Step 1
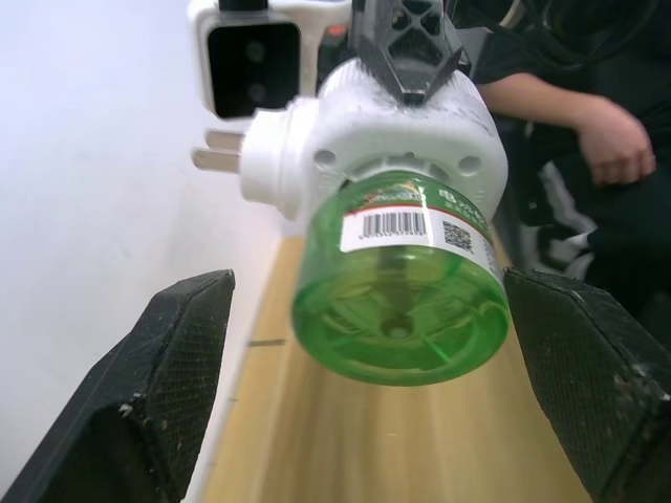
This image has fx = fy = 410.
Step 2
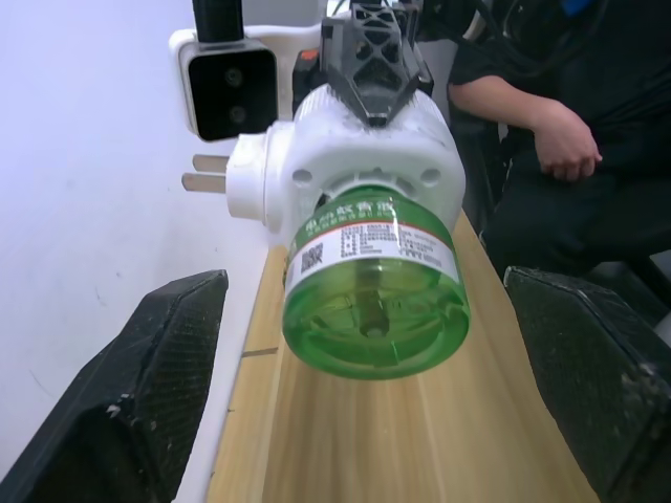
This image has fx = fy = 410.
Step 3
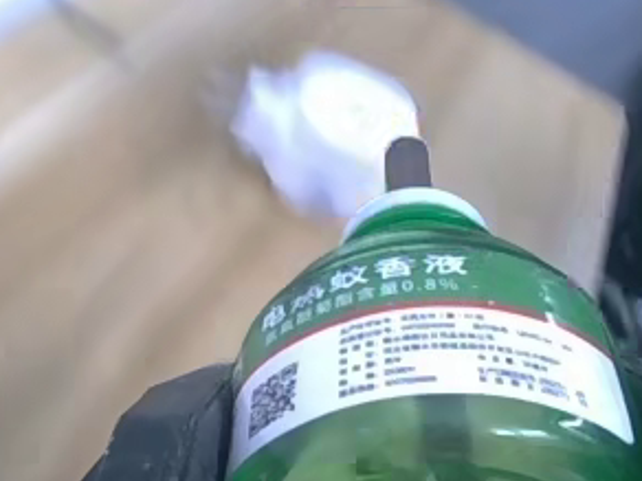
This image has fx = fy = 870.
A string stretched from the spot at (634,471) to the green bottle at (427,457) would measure 0.02 m.
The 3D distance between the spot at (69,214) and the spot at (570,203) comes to 0.26 m.
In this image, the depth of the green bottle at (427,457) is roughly 0.07 m.
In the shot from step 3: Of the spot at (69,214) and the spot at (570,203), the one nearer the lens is the spot at (69,214).
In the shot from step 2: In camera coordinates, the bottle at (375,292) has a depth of 0.09 m.
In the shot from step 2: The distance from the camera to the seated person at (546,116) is 0.83 m.
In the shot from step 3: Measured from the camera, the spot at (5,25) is 0.37 m away.
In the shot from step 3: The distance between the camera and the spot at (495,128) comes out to 0.47 m.
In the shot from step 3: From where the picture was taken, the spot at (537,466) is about 0.07 m away.
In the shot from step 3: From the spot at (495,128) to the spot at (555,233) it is 0.08 m.
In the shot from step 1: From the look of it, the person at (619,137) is 0.68 m from the camera.
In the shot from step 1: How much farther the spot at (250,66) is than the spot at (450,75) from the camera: 0.06 m.
